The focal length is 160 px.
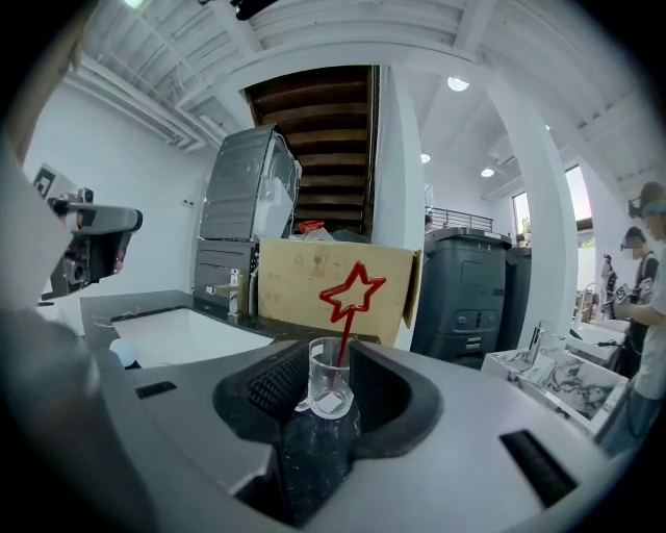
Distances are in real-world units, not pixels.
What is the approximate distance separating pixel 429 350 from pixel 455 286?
383 mm

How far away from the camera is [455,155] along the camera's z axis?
2.602 meters

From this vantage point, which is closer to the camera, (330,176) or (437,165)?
(330,176)

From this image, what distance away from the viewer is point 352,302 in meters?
0.478

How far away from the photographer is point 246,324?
46.1 cm

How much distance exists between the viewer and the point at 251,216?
0.850 metres

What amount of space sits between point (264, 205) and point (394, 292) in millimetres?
888

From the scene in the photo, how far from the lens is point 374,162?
181.1cm

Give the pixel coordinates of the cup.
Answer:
[330,383]

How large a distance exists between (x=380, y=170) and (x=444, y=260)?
1.493m

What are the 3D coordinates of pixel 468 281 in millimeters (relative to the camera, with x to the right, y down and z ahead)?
(742, 91, 683)

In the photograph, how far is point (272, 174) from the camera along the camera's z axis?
934 mm

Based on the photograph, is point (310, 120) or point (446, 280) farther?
point (310, 120)

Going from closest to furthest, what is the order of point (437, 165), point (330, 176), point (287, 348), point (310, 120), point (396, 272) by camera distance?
point (287, 348), point (396, 272), point (310, 120), point (330, 176), point (437, 165)

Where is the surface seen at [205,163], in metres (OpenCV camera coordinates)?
(-2.146, -1.718, 1.942)

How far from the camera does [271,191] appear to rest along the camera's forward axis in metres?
0.956

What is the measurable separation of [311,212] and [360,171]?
3.408 feet

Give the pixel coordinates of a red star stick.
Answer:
(352,292)

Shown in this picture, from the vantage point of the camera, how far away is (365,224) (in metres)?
2.406
